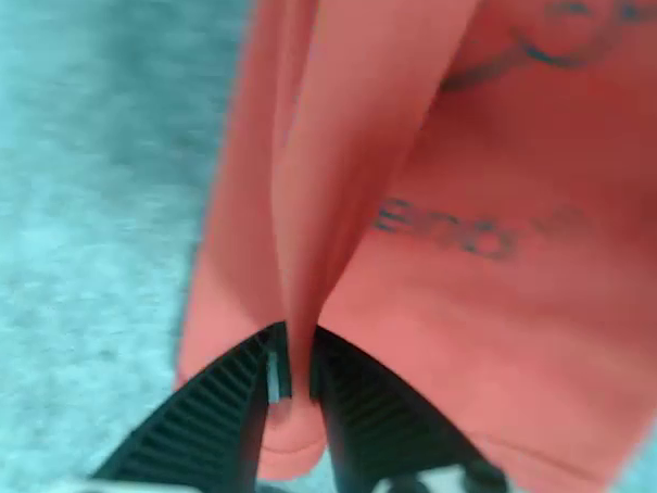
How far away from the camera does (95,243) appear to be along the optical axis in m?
0.142

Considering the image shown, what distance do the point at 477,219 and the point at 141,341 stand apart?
110mm

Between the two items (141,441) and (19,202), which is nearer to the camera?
(141,441)

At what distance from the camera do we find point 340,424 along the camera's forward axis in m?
0.095

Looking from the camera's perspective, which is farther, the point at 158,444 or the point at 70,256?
the point at 70,256

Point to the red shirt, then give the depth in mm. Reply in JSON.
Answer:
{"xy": [467, 209], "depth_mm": 141}

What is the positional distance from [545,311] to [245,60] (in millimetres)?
114

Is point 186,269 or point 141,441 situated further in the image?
point 186,269

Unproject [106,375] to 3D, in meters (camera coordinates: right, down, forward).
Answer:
(-0.072, 0.042, 0.161)

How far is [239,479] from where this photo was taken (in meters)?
0.088

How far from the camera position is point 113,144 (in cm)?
13.5

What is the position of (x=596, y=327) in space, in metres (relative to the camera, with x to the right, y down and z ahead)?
(0.082, 0.025, 0.153)

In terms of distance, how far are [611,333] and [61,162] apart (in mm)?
168

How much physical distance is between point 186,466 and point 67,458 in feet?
0.406

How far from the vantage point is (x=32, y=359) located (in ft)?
0.511

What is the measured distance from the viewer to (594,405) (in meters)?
0.161

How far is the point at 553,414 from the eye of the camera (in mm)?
162

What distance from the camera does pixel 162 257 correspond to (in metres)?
0.149
